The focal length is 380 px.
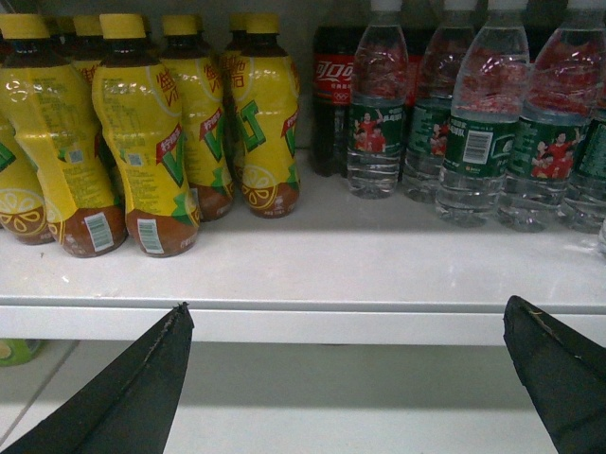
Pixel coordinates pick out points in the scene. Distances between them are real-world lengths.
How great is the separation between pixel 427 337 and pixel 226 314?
0.17m

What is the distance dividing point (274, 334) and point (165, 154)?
0.18 m

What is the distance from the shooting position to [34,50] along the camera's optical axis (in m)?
0.29

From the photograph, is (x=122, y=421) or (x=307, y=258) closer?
(x=122, y=421)

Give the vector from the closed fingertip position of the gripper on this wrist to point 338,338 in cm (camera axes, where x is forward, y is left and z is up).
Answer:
(22.1, -1.5, -6.3)

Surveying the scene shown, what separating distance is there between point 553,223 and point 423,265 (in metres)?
0.18

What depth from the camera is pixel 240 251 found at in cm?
38.2

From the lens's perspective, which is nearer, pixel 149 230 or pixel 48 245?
pixel 149 230

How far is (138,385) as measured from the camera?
73mm

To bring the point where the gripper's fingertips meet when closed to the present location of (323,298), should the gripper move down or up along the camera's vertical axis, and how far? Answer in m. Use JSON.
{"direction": "down", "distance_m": 0.029}

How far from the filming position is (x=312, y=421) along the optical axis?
498 millimetres

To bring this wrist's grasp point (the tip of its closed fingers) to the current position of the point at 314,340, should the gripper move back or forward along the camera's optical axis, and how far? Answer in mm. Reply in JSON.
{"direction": "forward", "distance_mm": 221}

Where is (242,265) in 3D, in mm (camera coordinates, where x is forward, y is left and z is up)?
(361, 63, -27)

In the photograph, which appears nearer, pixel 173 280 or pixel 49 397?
pixel 173 280

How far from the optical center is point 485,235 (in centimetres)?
40.6

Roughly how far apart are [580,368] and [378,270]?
0.28 metres

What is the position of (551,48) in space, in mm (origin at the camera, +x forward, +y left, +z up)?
(339, -217, 169)

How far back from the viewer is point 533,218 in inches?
15.80

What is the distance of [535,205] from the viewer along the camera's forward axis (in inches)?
15.48

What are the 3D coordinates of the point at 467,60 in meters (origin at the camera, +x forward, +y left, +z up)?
(0.356, -0.147, 0.166)

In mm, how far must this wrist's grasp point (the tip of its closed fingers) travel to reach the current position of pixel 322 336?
228

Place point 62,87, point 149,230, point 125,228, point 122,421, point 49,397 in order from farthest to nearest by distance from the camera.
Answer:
point 49,397 → point 125,228 → point 149,230 → point 62,87 → point 122,421

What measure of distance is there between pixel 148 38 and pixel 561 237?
0.43 meters

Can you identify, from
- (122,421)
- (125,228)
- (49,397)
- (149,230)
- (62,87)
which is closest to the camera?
(122,421)

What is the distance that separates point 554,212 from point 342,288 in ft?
0.81

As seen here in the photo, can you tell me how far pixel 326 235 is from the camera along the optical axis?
1.344ft

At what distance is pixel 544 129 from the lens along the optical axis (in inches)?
14.04
